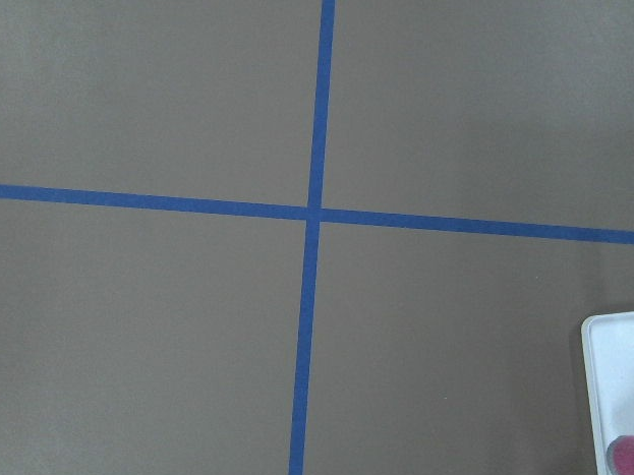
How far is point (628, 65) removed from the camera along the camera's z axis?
1.190 feet

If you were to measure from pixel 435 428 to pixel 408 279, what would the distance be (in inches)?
4.25

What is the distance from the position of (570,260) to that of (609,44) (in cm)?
17.1

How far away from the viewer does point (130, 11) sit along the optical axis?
35.2cm

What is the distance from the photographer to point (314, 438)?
33.4 centimetres

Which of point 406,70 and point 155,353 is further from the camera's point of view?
point 406,70

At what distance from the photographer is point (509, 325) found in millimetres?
345

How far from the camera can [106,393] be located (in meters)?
0.331

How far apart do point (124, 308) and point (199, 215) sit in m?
0.085

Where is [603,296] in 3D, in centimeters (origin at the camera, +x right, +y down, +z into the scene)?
(21.2, 4.4, 34.9)

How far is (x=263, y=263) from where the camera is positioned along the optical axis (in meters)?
0.342

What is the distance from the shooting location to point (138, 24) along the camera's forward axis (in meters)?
0.352

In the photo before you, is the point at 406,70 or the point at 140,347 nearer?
the point at 140,347

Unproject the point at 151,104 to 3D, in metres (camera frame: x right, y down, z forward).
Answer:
(-0.122, -0.098, 0.348)

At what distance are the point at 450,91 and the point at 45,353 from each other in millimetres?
349

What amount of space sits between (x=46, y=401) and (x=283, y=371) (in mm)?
166

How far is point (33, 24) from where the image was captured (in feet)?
1.144

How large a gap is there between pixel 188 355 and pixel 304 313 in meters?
0.087

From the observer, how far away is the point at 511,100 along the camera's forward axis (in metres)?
0.357

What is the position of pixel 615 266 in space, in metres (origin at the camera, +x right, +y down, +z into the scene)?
(0.222, 0.022, 0.351)
